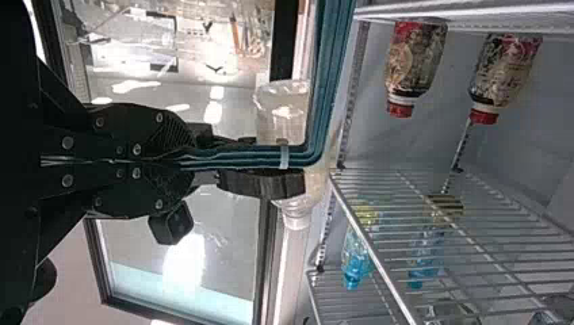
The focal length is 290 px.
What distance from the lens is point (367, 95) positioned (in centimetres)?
66.2

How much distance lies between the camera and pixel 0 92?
0.084 m
